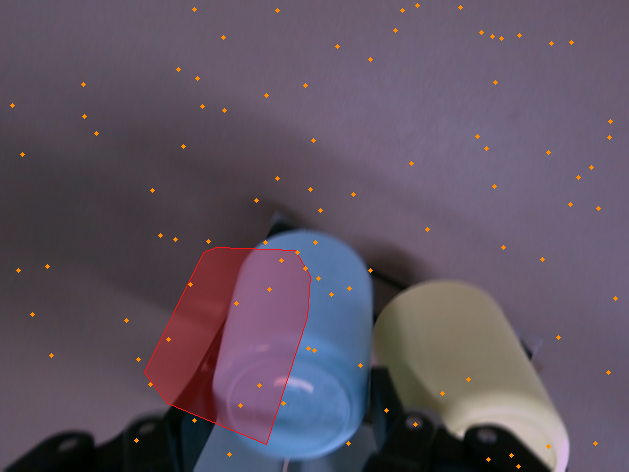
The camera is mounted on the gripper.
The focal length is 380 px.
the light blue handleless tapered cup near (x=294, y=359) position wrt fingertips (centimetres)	0.2 to the right, then 2.5 up, then 3.3 back
